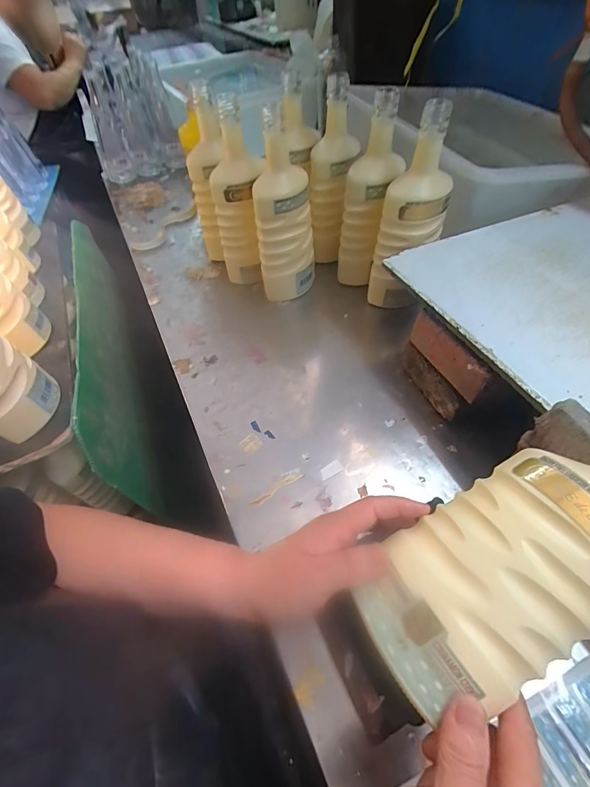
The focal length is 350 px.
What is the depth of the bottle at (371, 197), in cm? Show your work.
Edges: (399, 90), (337, 278)
True size ≈ 29.8 cm
Size in pixels = √((399 − 337)² + (278 − 90)²) = 198 px
Distance from the camera = focal length × true size ÷ size in pixels = 350 × 29.8 ÷ 198 = 52.7 cm
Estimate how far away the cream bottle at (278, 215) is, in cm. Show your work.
Edges: (273, 104), (288, 301)
True size ≈ 29.2 cm
Size in pixels = √((288 − 273)² + (301 − 104)²) = 198 px
Distance from the camera = focal length × true size ÷ size in pixels = 350 × 29.2 ÷ 198 = 51.6 cm
